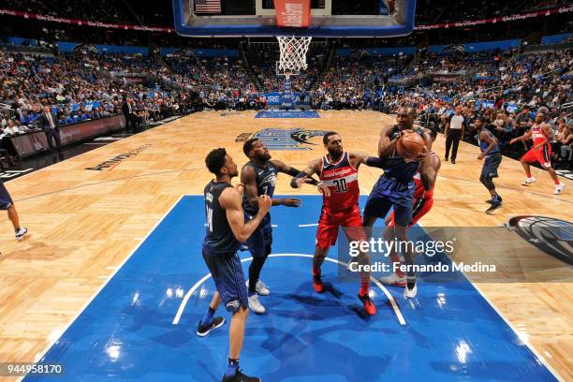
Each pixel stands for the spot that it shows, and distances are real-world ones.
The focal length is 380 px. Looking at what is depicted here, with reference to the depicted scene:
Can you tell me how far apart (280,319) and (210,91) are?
34254mm

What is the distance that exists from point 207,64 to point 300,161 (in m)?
35.2

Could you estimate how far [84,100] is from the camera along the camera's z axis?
70.7 feet

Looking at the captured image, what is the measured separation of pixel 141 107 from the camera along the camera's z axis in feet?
73.3

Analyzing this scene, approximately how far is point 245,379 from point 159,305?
5.40 ft

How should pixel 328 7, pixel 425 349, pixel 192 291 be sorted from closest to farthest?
pixel 425 349 < pixel 192 291 < pixel 328 7

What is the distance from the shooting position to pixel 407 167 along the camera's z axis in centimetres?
412

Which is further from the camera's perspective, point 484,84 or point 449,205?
point 484,84

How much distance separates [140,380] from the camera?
327cm

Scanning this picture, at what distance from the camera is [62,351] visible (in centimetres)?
360

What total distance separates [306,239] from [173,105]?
78.4 ft

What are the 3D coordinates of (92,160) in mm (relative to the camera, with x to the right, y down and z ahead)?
(-6144, -962, 11914)

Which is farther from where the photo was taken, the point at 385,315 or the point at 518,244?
the point at 518,244

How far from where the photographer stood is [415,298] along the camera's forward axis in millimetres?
4488

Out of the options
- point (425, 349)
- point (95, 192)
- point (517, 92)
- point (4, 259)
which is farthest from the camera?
point (517, 92)

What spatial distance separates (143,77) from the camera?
34.6 m

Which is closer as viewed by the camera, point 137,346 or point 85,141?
point 137,346

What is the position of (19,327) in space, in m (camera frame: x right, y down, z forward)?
(-2.81, 1.43, 3.96)

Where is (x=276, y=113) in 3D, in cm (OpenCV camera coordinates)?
(-72, -562, 2741)

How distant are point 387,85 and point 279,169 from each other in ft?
115

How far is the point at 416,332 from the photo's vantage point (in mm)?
3865

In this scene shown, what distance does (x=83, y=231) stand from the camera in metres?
6.44

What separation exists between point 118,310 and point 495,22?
37768mm
